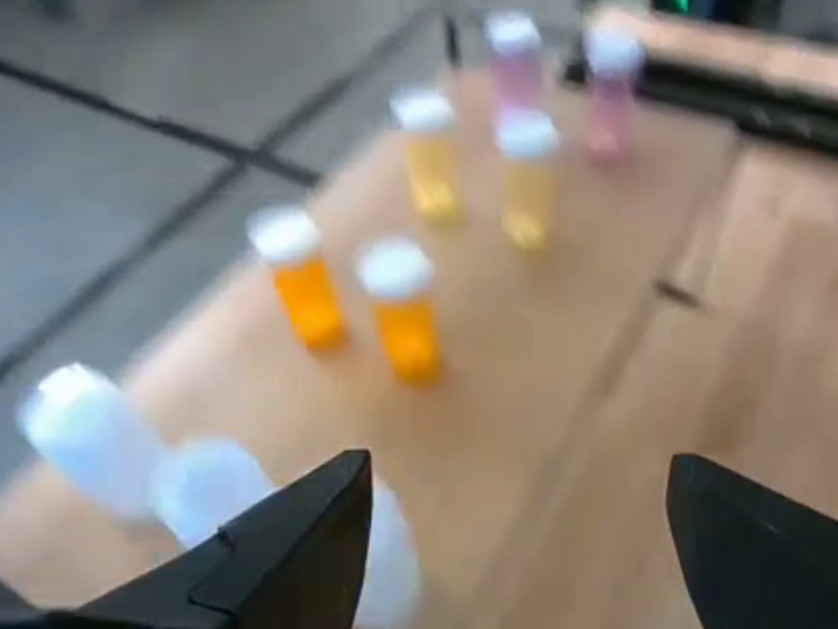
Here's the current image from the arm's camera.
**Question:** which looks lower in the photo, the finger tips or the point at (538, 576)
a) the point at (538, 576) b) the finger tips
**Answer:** a

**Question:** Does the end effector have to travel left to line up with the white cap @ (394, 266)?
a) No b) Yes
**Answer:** b

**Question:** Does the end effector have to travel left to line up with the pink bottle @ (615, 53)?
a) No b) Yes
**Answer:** a

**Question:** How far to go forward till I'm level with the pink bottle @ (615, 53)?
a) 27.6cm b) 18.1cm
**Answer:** a

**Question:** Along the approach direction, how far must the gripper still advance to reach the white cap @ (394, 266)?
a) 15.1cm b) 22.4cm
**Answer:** a

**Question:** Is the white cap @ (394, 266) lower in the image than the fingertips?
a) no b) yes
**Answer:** a

